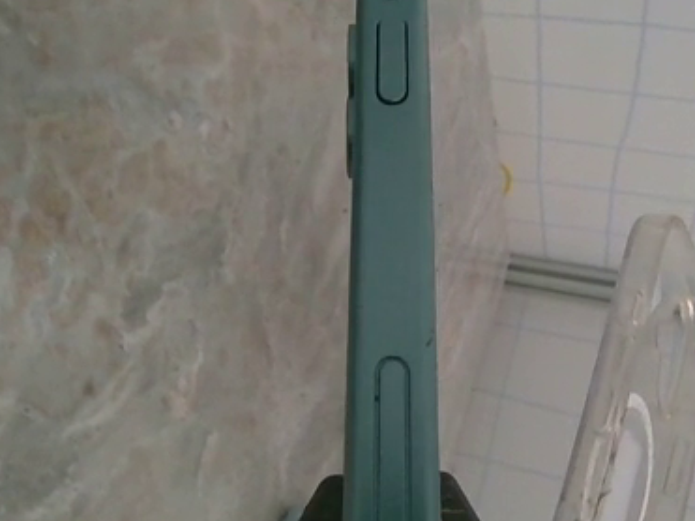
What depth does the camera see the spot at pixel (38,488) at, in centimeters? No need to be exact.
20 centimeters
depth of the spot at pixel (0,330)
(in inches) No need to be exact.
7 inches
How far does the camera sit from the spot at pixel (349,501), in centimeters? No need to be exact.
7 centimeters
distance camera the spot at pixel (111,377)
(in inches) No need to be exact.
9 inches
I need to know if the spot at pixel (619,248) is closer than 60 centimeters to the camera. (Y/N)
N
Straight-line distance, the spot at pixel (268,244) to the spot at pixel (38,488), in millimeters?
128 millimeters
